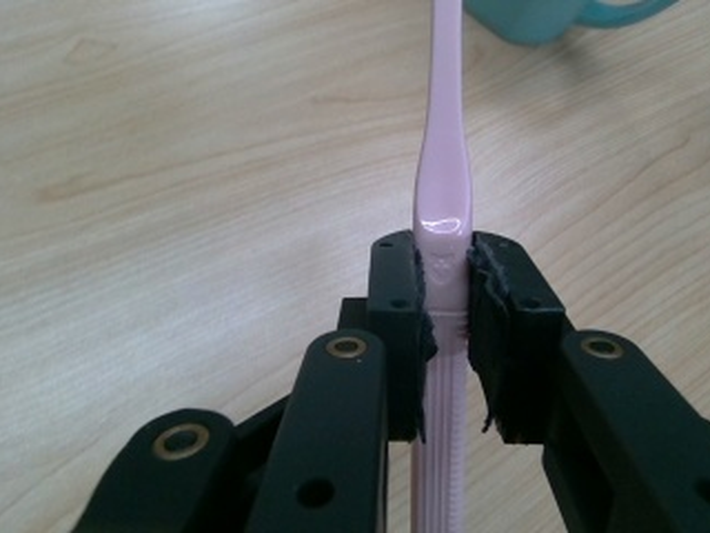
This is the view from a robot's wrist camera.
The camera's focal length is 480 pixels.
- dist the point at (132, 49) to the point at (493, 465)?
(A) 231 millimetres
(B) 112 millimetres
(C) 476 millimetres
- A
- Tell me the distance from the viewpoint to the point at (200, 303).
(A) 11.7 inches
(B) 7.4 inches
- B
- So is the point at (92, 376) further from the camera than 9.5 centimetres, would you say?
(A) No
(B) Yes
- B
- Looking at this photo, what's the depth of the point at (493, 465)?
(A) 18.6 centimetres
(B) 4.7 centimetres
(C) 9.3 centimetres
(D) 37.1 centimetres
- A
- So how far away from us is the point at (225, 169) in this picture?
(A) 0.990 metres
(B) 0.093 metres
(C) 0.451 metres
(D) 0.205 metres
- D
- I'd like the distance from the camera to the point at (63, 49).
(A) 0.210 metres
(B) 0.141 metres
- A
